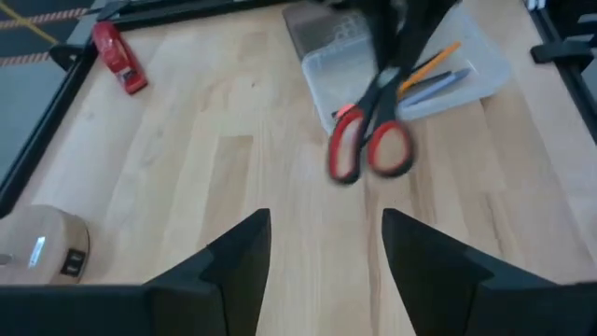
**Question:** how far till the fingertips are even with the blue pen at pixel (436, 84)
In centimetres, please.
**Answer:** 28.4 centimetres

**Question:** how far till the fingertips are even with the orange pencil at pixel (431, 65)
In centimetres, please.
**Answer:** 30.2 centimetres

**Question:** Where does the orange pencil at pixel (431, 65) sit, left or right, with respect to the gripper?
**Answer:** Right

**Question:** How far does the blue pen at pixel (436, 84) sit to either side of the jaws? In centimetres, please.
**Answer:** 15.5 centimetres to the right

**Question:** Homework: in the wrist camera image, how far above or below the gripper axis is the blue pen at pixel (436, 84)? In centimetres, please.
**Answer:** 2.9 centimetres up

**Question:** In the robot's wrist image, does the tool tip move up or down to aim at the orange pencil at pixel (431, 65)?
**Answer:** Up

